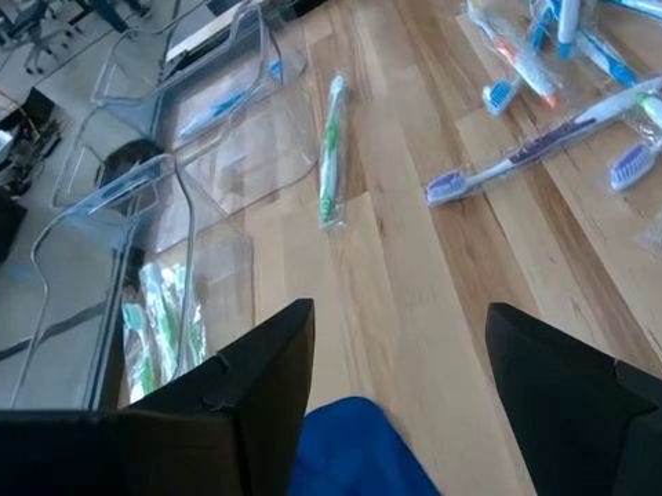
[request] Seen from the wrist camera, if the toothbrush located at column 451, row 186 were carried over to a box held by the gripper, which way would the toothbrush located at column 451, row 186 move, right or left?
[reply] left
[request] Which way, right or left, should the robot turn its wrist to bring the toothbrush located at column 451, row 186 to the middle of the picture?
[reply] right
